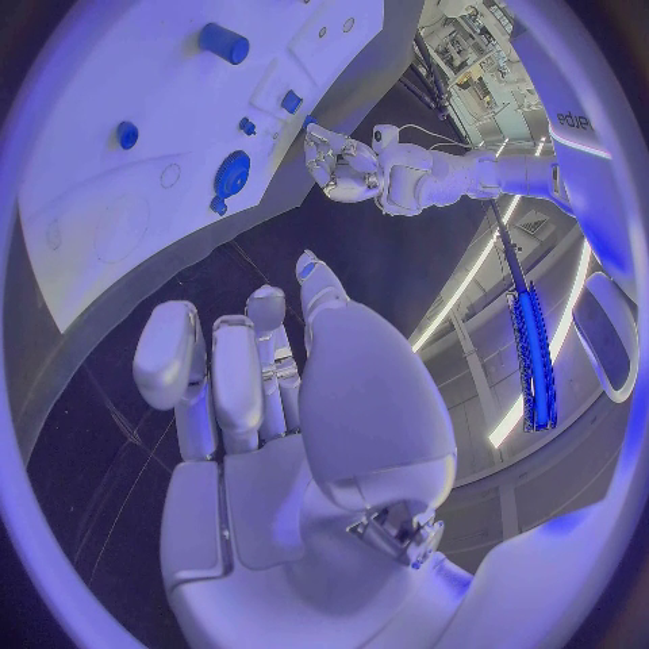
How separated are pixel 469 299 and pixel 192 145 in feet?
11.710

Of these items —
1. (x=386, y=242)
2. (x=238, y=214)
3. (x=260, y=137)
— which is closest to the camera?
(x=260, y=137)

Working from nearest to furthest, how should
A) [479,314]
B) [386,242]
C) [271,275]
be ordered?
[271,275] → [386,242] → [479,314]

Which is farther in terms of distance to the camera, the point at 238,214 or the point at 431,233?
the point at 431,233

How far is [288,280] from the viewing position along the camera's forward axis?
1.020 metres

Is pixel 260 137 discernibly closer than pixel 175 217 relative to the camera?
No

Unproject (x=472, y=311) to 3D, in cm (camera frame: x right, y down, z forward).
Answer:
(257.6, -16.7, 240.8)

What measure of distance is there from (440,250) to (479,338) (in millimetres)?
2047

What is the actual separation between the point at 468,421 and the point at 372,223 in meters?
2.798

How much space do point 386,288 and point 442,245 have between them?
1.817 feet

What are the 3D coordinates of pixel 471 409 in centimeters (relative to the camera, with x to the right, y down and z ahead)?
(235.8, 105.1, 211.6)

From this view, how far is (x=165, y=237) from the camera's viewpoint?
17.3cm

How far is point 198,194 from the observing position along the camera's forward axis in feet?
0.594

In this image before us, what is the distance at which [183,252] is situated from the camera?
235 millimetres

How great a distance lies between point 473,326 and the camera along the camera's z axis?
233.1 cm

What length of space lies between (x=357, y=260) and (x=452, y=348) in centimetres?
247.4

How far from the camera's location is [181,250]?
229mm

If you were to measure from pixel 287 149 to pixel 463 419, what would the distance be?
334.8cm

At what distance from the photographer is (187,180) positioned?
148 mm

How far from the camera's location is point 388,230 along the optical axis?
1.105 meters

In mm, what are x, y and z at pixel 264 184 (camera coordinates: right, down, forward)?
(-115, -239, 337)

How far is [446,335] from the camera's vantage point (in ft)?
8.797

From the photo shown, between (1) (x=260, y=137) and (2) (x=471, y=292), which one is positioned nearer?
(1) (x=260, y=137)
